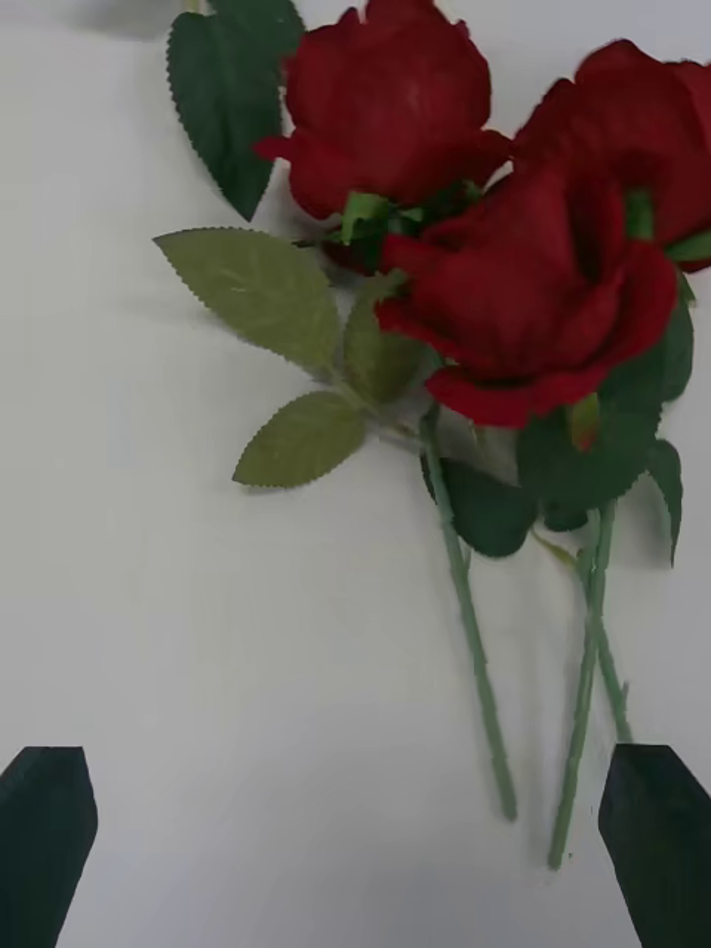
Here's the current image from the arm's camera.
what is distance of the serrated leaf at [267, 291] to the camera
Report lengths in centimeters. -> 21.5 cm.
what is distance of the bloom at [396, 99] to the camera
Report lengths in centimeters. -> 17.6 cm.
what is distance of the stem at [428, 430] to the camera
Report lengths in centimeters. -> 23.4 cm.
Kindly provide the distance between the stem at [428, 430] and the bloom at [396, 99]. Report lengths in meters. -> 0.114 m.
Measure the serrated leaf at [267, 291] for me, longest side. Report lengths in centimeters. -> 7.0 cm.
